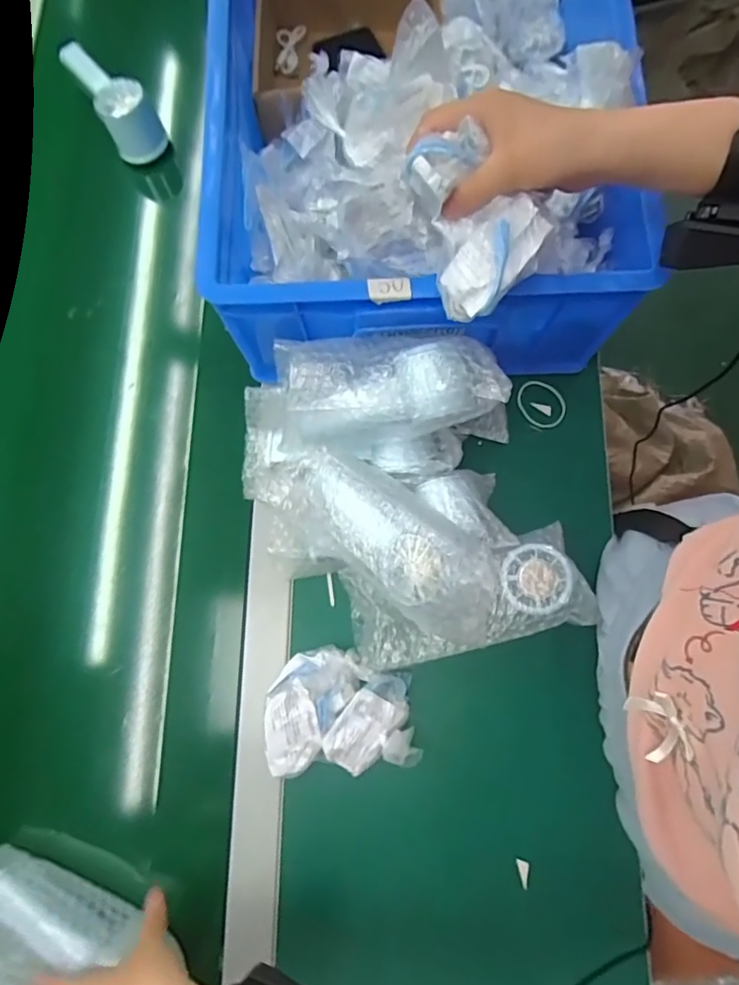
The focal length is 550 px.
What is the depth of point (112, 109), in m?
0.580
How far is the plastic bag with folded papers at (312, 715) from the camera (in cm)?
47.9
